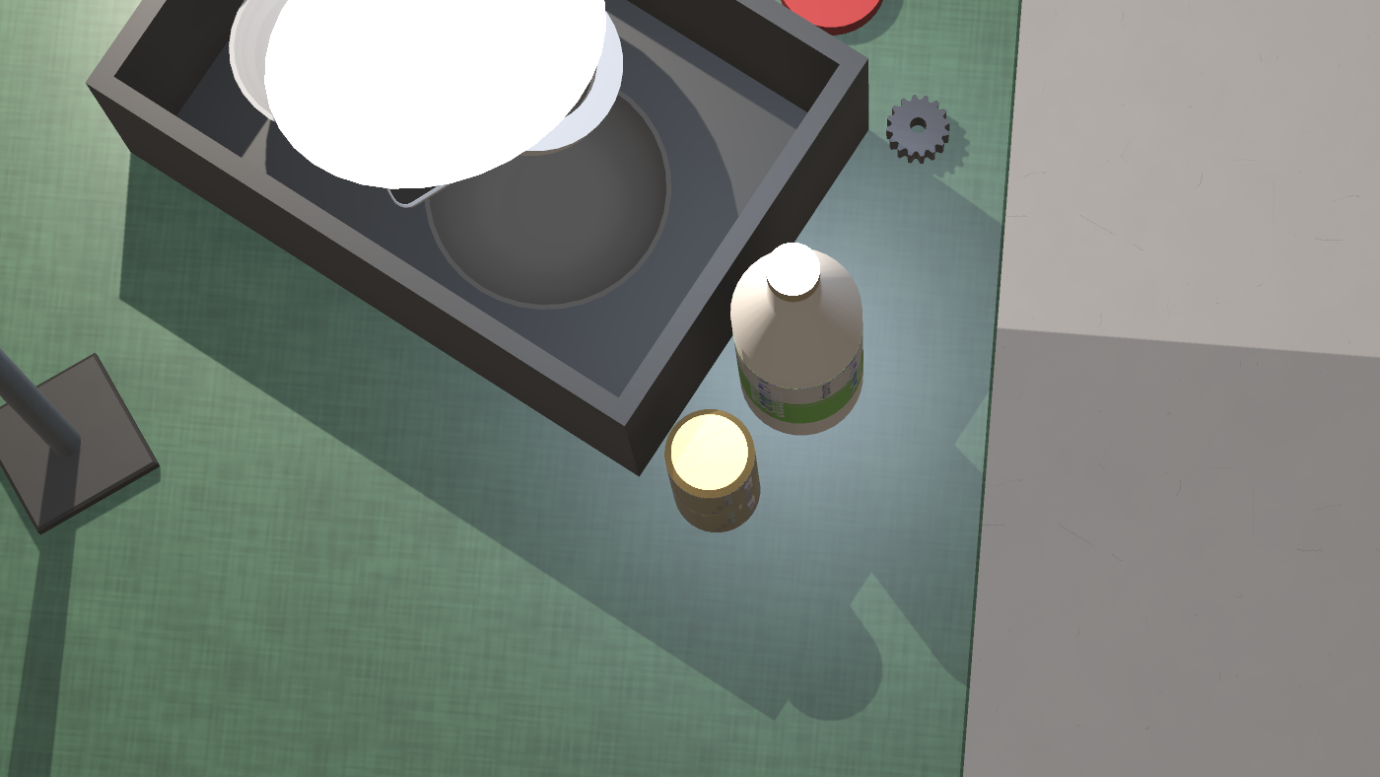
Could you estimate how far the bottle at (798,339) is from the camera?
[A] 0.87 meters
[B] 0.50 meters
[C] 1.52 meters
[D] 2.65 meters
D
What distance is pixel (651,352) from the camera at?
[A] 5.06 meters
[B] 2.71 meters
B
Tell me which of the can at (713,470) and pixel (1112,704) sits nearer to the lens.
[A] the can at (713,470)
[B] pixel (1112,704)
A
